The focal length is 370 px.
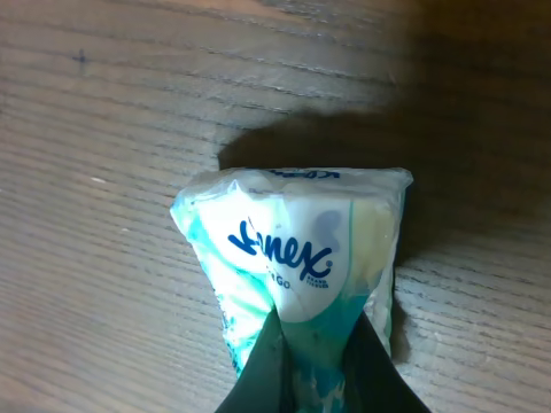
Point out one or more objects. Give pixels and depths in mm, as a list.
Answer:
- Kleenex tissue pack [301,240]: 71 mm

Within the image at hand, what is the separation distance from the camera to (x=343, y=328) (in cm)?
7.5

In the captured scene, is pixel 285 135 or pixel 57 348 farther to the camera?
pixel 57 348

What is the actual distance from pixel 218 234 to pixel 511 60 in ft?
0.239

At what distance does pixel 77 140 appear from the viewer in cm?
11.7

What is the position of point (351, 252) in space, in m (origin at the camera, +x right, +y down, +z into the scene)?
(0.015, 0.009, 0.071)

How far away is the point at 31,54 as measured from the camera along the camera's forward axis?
4.29 inches

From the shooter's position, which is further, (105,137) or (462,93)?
(105,137)

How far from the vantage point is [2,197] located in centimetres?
13.8

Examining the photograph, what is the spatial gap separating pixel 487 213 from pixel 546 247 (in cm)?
1.6

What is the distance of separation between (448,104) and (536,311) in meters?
0.058

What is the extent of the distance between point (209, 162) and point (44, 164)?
2.35 inches

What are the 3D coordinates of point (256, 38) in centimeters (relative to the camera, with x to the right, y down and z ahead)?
(-0.4, -3.9, 8.6)

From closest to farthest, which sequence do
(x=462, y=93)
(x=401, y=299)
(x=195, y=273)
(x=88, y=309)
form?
(x=462, y=93), (x=401, y=299), (x=195, y=273), (x=88, y=309)

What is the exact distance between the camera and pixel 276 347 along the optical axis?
0.073 meters

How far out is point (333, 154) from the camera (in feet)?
0.300

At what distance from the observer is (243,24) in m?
0.086

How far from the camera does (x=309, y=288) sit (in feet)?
0.236
